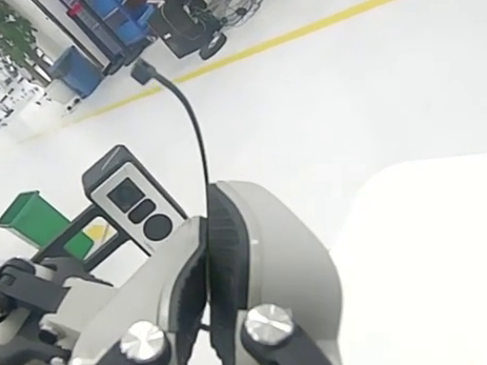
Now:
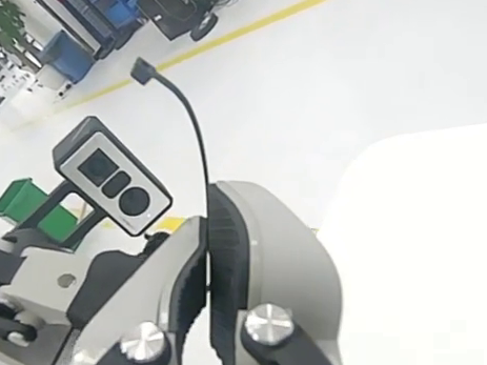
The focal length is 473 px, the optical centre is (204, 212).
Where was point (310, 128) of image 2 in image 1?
[317, 148]
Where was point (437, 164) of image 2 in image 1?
[447, 189]
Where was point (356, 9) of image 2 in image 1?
[363, 33]
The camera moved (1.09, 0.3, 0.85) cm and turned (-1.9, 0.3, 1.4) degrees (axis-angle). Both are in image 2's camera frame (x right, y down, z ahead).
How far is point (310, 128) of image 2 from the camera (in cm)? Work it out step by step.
Match in image 1: (317, 148)
Lens distortion: small
Without the rotation = (317, 148) rotated by (1.9, -0.3, -1.4) degrees = (313, 129)
Parallax in x = 313 - 310 = 3 px, too small to triangulate
Depth ≈ 187.4 cm
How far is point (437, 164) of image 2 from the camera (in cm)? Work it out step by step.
Match in image 1: (447, 189)
Lens distortion: small
Without the rotation = (447, 189) rotated by (1.9, -0.3, -1.4) degrees = (444, 167)
Parallax in x = 444 - 437 = 7 px, too small to triangulate
Depth ≈ 45.9 cm
